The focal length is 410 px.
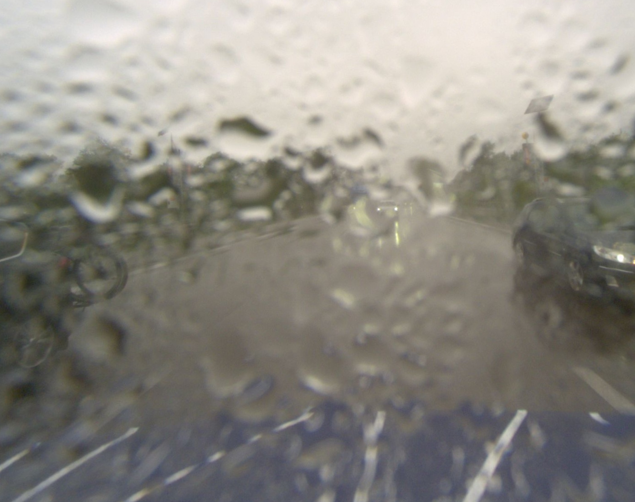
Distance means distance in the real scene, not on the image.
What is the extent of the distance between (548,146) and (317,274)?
53.0 feet

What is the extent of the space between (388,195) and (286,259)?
4545 mm

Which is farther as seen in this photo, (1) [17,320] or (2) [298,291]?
(2) [298,291]

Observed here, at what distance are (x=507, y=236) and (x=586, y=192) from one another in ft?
22.2

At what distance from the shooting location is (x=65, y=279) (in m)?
5.03

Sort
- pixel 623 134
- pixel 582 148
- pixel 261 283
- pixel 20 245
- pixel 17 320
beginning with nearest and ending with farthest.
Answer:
1. pixel 17 320
2. pixel 20 245
3. pixel 261 283
4. pixel 623 134
5. pixel 582 148

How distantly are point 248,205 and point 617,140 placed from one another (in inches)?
1897

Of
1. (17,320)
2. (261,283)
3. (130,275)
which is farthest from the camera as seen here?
(261,283)

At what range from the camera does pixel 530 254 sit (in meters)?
7.66

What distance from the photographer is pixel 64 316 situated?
17.7ft

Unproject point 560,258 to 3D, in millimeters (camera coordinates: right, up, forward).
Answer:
(4425, -156, 6914)

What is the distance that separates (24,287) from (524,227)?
26.4ft

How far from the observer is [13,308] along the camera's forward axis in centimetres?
425

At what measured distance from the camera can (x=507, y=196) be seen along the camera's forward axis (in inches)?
893

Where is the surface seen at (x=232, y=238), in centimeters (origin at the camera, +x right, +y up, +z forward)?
(-379, 68, 2077)

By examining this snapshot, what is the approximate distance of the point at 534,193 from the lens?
2310cm

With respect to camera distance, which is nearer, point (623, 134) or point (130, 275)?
point (130, 275)

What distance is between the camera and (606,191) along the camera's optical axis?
11333mm

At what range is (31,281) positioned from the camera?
4524 millimetres

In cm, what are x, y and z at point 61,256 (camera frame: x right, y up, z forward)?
(-299, -1, 563)

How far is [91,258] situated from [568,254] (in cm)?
732

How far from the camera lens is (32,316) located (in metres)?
4.35

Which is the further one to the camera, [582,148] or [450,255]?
[582,148]
